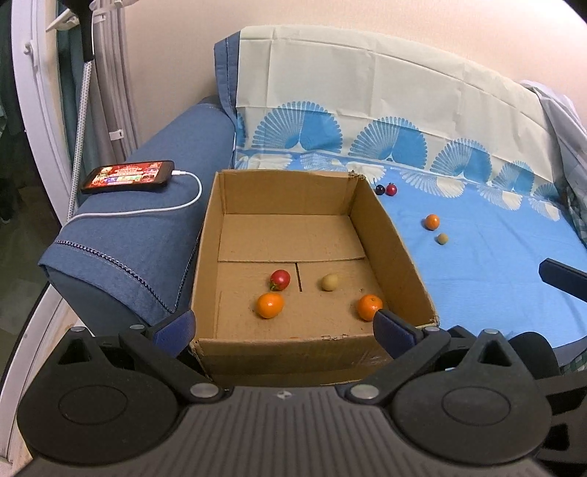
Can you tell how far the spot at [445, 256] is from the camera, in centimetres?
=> 54.2 centimetres.
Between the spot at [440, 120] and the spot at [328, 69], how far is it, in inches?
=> 15.8 inches.
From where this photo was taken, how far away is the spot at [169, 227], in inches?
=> 14.7 inches.
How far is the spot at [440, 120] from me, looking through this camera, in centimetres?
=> 72.7 centimetres.
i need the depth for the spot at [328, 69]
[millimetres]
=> 673 millimetres.
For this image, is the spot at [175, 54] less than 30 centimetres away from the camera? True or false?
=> False.
